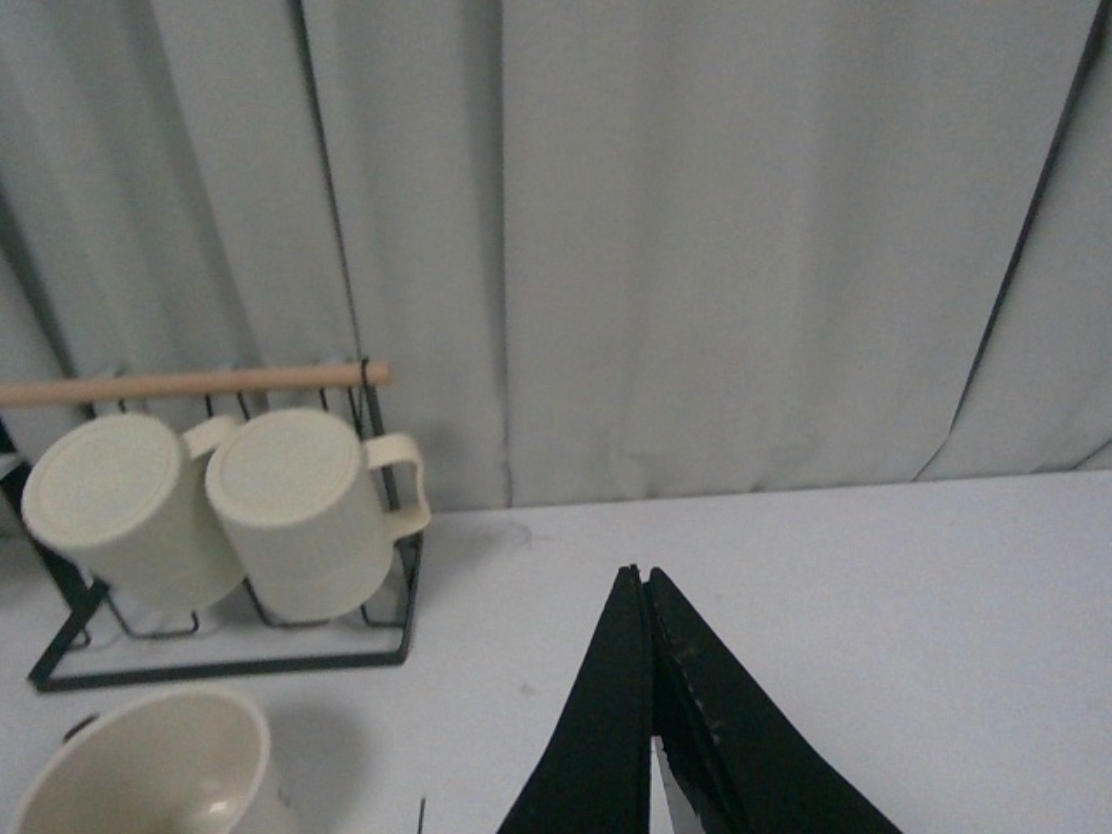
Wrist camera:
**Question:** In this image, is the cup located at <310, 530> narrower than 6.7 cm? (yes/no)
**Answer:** No.

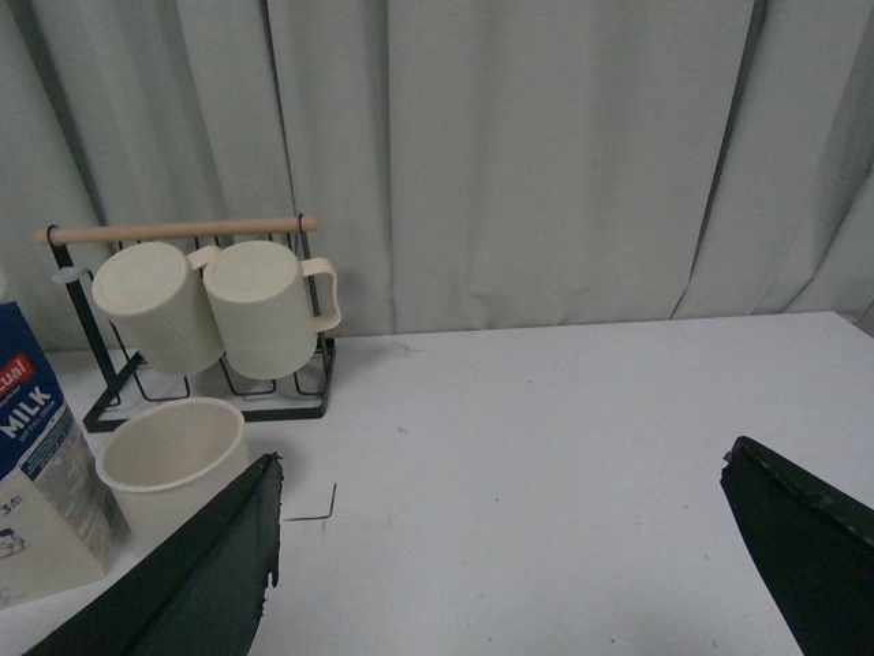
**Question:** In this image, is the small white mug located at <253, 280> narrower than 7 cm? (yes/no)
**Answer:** No.

